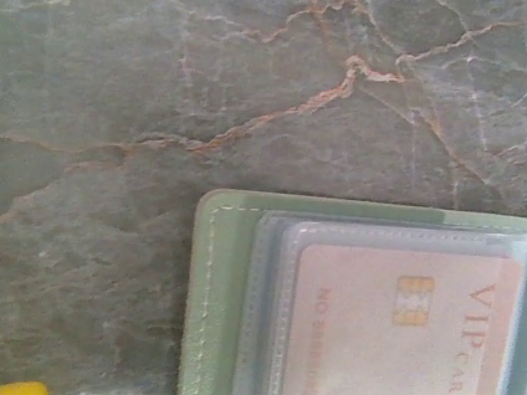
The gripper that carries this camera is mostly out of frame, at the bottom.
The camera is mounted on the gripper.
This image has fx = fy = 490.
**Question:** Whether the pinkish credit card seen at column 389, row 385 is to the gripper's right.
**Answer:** yes

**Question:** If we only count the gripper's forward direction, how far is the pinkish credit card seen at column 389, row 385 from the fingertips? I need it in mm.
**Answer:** 21 millimetres

